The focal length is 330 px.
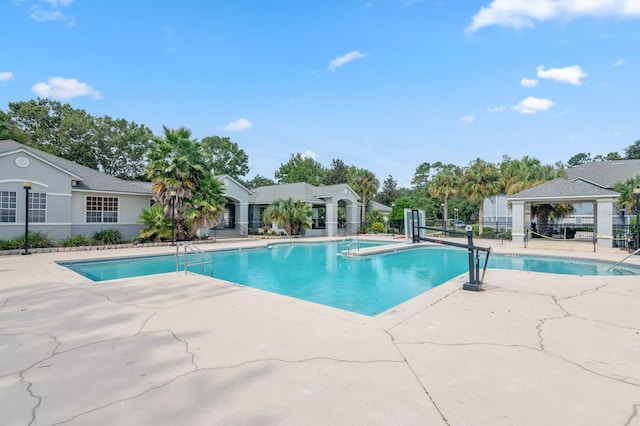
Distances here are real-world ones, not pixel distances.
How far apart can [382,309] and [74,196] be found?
18242 mm

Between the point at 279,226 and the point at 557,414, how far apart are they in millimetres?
25350

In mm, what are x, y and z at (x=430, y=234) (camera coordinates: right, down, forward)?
(9033, 1757, 27047)

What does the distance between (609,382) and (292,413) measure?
2.99 m

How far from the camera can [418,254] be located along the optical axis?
60.4 feet

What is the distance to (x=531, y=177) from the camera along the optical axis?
24609mm

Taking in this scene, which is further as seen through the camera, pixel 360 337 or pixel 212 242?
pixel 212 242

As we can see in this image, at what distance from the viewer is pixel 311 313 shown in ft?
17.8

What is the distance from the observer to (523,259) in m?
15.6

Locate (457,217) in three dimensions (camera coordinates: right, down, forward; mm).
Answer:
(21895, 717, 52688)

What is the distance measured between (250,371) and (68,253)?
51.1 feet

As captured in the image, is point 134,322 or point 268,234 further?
point 268,234

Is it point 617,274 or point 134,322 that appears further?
point 617,274

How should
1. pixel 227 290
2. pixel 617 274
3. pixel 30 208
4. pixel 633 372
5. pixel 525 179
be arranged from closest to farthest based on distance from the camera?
pixel 633 372
pixel 227 290
pixel 617 274
pixel 30 208
pixel 525 179

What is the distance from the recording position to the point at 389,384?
3.04 meters

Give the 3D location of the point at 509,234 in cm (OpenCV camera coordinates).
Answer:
(1332, 151, 2327)

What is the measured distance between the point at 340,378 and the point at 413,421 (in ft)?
2.78

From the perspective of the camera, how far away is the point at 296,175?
50844 millimetres

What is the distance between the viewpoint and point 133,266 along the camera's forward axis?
13.2 metres

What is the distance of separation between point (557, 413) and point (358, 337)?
2189mm

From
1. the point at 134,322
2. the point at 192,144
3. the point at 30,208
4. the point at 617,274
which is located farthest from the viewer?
the point at 192,144

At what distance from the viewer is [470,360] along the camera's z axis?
3580mm

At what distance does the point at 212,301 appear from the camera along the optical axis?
626 centimetres
